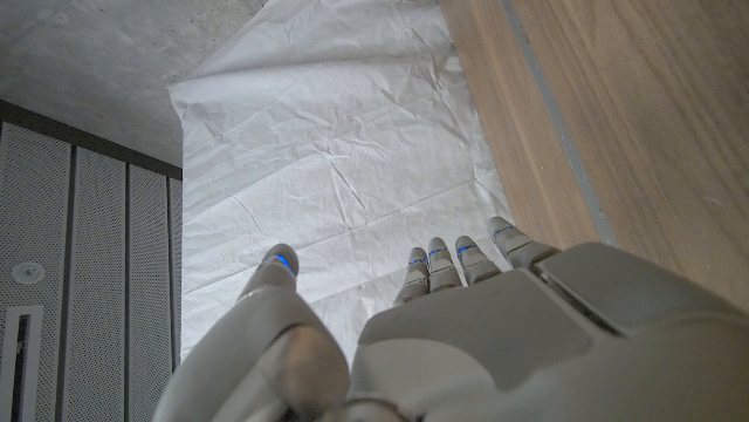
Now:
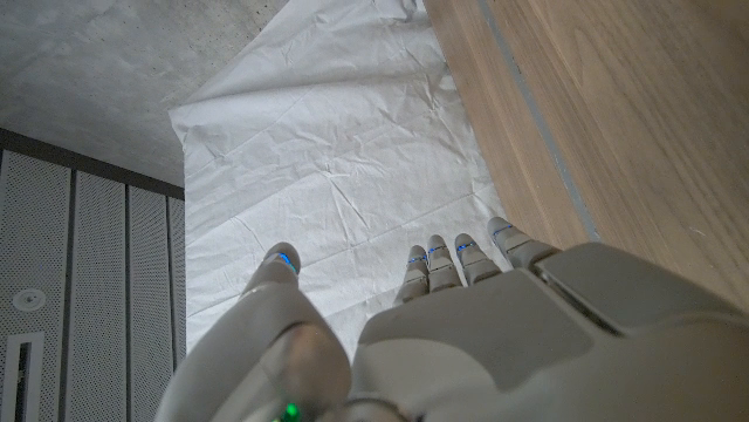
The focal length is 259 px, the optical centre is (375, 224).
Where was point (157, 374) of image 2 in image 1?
[155, 352]
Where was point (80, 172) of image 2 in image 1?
[80, 149]
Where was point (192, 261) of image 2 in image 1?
[189, 239]
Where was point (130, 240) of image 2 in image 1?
[130, 219]
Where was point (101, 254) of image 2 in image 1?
[100, 232]
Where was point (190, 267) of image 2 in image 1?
[186, 245]
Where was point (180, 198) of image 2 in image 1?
[180, 179]
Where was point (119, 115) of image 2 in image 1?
[120, 91]
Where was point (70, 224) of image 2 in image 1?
[70, 200]
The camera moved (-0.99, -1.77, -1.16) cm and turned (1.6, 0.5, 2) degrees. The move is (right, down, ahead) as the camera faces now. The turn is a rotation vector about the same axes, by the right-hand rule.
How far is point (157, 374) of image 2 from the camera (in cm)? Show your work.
In image 1: (155, 352)
Lens distortion: small, but non-square pixels can throw off triangulation
Depth by eye ≈ 121.0 cm
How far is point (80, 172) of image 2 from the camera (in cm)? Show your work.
In image 1: (80, 149)
Lens distortion: small
Without the rotation = (80, 149) rotated by (-1.6, -0.5, -2) degrees = (75, 166)
Parallax in y = 166 - 172 = -6 px, too small to triangulate
Depth by eye ≈ 115.4 cm
